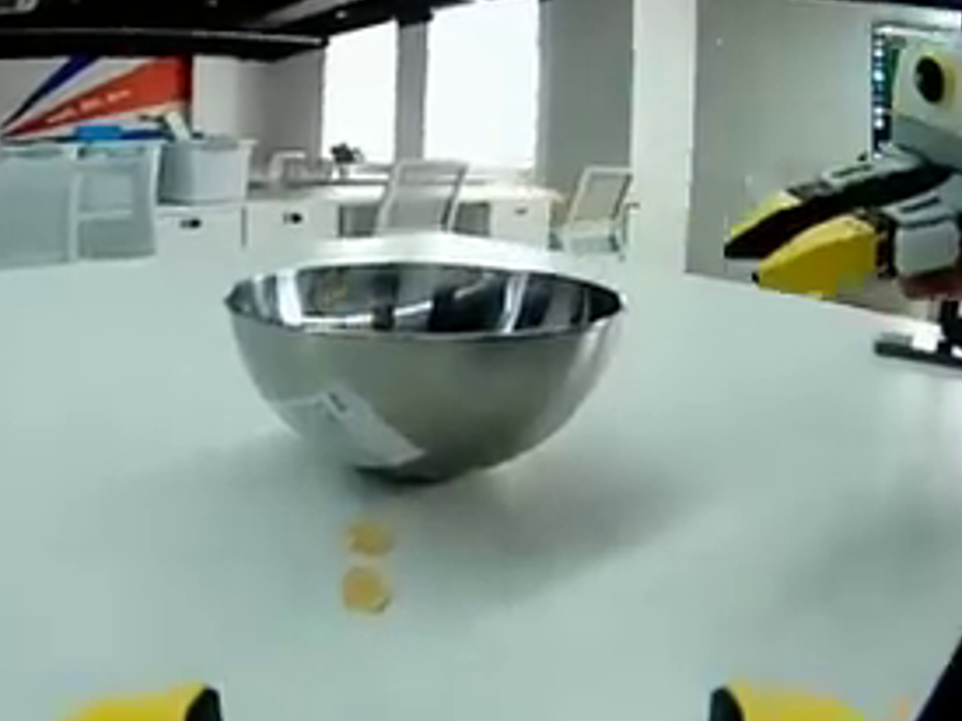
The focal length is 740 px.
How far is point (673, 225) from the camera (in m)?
4.84
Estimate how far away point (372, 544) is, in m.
0.30
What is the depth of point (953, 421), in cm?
46.3
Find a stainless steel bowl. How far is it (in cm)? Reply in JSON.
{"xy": [418, 365], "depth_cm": 29.1}
